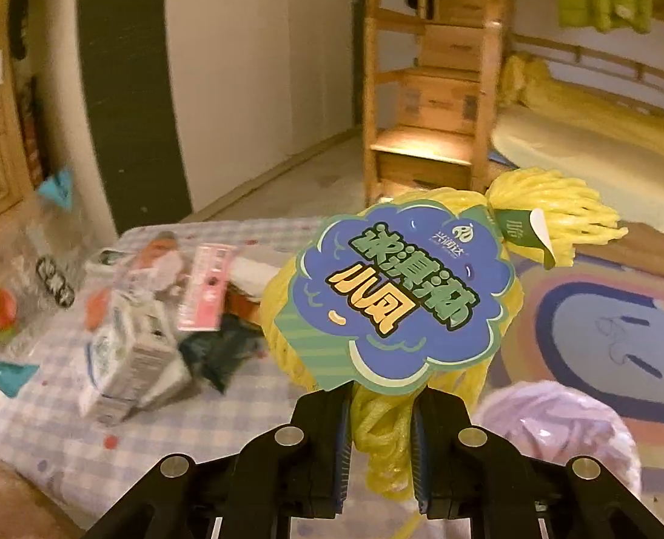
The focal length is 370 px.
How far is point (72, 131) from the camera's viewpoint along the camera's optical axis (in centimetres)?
103.0

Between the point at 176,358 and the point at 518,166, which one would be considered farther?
the point at 518,166

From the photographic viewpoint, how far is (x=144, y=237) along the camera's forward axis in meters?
0.59

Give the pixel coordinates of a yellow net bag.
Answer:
(375, 425)

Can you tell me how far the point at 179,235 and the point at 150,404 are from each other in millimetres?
351

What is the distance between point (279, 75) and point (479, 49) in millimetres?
1049

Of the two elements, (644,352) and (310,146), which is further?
(310,146)

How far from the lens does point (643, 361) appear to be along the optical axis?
2.457 feet

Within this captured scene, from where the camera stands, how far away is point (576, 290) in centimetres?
103.2

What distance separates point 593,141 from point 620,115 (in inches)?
26.93

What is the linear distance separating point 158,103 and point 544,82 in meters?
2.01

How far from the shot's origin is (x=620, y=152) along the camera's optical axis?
3.990 ft

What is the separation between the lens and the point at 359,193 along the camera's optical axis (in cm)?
174.3

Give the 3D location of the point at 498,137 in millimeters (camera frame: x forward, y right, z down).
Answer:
(1161, 571, -468)

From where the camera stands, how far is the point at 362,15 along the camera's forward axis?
2234 mm

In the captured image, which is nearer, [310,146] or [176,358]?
[176,358]

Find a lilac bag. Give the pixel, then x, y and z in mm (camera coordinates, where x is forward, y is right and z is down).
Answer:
(563, 425), at (444, 338, 236)

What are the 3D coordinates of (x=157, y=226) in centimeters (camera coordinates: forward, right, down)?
(62.1, -31.5, -7.7)

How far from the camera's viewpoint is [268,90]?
1.72m
